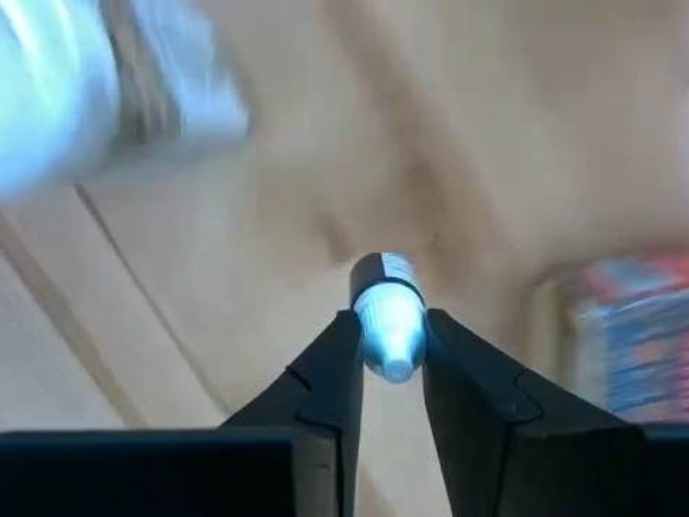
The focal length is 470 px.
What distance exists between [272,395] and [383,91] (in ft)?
0.441

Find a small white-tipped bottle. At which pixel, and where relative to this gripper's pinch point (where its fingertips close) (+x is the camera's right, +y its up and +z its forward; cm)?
(389, 319), offset (-0.4, 0.5, -0.9)

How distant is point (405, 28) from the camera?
0.165 metres

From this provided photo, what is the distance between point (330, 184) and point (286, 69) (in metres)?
0.045

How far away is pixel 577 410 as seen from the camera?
6.3 cm

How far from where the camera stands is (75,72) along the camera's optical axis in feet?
0.237

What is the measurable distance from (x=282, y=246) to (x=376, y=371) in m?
0.100

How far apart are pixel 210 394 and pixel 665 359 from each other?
17.5 cm

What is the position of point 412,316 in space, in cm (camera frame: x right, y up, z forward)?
(1.5, -1.3, 10.2)

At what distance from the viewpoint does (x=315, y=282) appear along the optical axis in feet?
0.626

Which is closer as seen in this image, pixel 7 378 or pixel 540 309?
pixel 540 309

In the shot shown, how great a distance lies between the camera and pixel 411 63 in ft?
0.550

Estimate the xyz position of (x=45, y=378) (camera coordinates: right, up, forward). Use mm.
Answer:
(-133, -53, 209)

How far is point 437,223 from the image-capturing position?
0.182 metres

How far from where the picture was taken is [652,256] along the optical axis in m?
0.172

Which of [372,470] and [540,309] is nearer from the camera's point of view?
[540,309]

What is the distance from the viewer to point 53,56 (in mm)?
71
